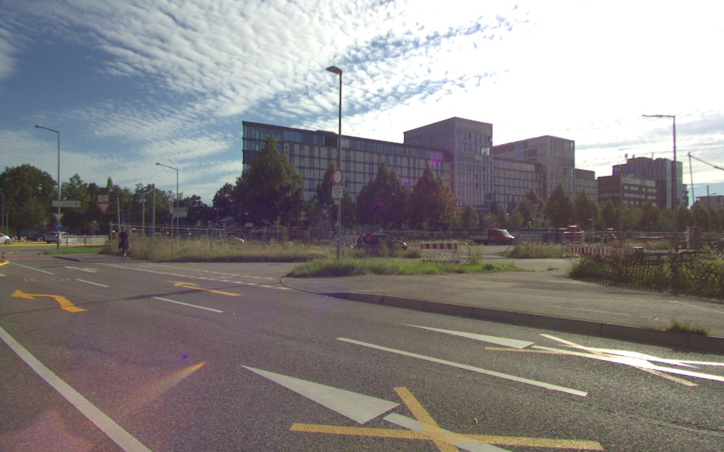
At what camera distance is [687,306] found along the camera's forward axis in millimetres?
8252

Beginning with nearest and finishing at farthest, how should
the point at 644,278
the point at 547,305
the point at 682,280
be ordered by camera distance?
the point at 547,305 < the point at 682,280 < the point at 644,278

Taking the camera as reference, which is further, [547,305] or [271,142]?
[271,142]

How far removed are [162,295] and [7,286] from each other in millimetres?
5519

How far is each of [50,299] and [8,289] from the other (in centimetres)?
318

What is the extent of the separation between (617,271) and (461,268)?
5161 millimetres

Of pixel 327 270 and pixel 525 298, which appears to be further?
pixel 327 270

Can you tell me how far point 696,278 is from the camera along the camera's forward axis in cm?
1092

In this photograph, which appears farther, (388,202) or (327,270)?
(388,202)

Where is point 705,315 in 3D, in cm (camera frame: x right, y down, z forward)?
(518, 132, 708)

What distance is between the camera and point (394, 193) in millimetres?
70376

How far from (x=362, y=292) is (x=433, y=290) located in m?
1.68

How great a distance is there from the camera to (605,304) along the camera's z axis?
27.5ft

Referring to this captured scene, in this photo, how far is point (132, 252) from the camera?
86.7ft

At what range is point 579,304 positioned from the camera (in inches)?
323

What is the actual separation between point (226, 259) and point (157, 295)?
1480cm

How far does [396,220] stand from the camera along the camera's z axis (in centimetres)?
7102

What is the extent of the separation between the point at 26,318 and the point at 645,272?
46.9 feet

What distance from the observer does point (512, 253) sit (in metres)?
37.7

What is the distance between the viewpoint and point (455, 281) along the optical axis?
1349 centimetres

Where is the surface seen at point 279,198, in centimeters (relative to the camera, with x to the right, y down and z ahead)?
(-1077, -351, 5819)

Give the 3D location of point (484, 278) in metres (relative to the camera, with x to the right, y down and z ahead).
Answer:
(3.93, 1.66, 14.74)

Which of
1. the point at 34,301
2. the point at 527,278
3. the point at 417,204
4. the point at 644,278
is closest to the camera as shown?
the point at 34,301
